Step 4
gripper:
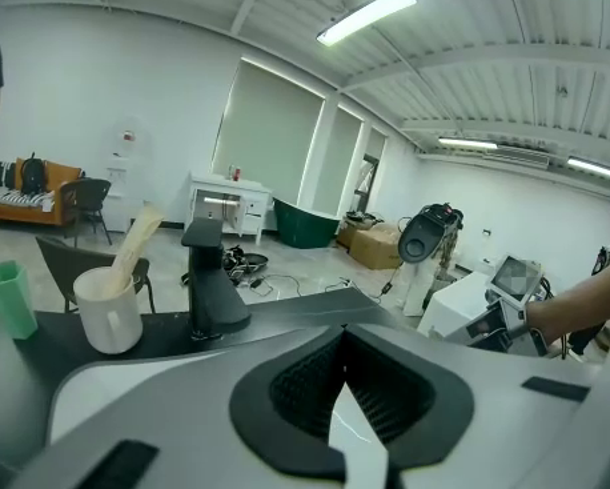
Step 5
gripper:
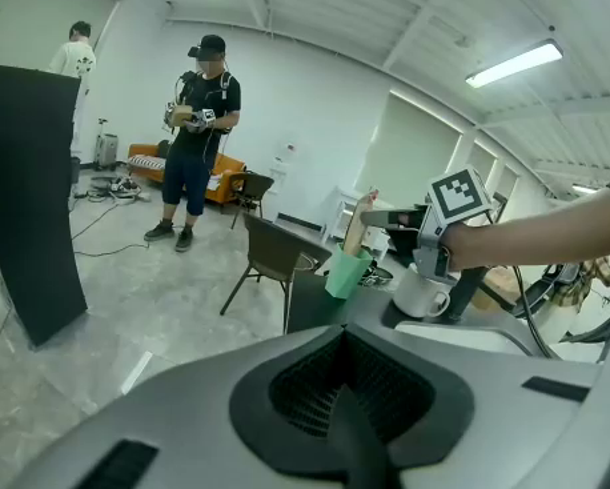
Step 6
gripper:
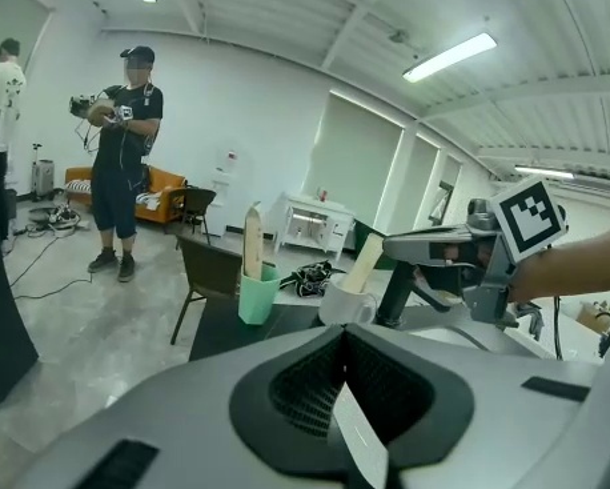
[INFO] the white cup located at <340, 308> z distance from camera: 37 centimeters.
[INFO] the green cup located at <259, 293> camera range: 33 centimeters.
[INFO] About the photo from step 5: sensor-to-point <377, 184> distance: 310 centimeters.
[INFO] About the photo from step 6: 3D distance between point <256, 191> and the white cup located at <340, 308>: 289 centimeters.
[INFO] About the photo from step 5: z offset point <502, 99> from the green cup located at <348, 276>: 118 centimeters.
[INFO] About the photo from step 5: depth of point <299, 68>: 239 centimeters.
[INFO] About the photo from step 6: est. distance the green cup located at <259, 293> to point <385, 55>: 307 centimeters.
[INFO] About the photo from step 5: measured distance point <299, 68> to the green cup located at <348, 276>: 336 centimeters.
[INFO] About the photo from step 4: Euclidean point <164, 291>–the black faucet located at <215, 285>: 164 centimeters.
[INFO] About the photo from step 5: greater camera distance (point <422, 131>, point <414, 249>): Point <422, 131>.
